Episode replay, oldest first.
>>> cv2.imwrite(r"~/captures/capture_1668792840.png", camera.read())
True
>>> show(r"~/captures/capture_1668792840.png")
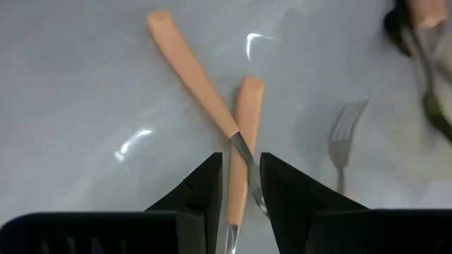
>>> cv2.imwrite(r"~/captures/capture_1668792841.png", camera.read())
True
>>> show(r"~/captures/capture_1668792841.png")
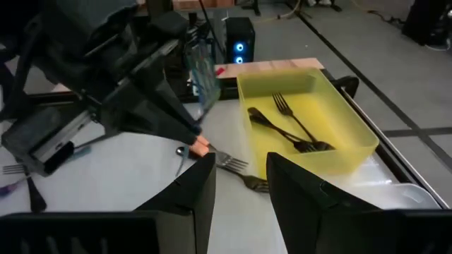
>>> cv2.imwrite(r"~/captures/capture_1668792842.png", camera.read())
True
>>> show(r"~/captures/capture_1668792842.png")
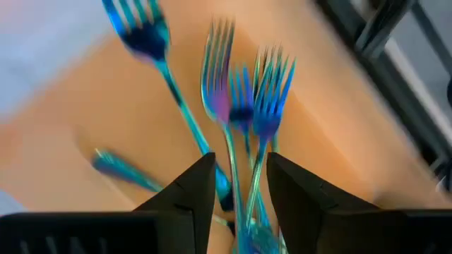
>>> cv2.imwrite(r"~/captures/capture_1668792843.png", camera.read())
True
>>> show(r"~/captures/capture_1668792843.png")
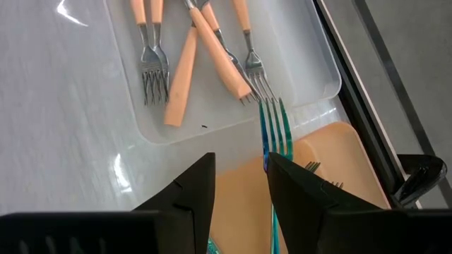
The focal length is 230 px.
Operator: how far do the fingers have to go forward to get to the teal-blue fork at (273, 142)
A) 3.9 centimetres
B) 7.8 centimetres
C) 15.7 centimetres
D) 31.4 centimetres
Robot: B) 7.8 centimetres
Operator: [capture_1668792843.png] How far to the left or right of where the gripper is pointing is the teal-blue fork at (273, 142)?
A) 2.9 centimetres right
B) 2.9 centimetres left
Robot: A) 2.9 centimetres right
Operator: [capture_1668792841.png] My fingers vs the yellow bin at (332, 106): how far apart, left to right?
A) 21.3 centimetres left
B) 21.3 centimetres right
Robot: B) 21.3 centimetres right
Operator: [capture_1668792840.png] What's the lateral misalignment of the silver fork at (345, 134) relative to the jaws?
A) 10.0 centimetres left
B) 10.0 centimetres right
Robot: B) 10.0 centimetres right
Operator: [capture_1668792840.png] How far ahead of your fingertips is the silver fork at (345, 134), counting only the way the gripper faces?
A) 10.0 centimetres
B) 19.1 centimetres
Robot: A) 10.0 centimetres
